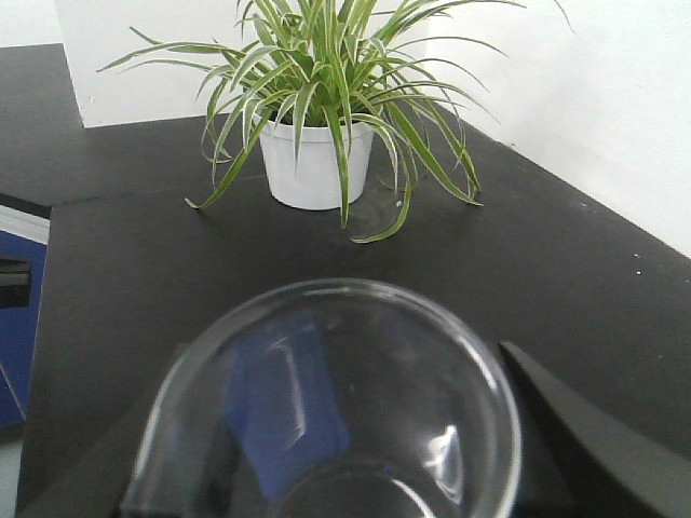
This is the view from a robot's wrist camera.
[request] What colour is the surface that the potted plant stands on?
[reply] Dark, nearly black
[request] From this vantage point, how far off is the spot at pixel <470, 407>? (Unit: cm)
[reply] 10.8 cm
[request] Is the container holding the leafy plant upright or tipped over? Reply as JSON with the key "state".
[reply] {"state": "upright"}
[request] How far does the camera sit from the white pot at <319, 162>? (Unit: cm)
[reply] 70.2 cm
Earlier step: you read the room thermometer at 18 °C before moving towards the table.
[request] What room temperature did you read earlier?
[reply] 18 °C
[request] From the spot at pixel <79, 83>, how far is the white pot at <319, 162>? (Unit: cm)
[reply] 53.3 cm
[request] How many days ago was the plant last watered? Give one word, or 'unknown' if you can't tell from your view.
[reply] Unknown
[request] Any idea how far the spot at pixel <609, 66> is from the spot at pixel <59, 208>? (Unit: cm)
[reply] 79.1 cm
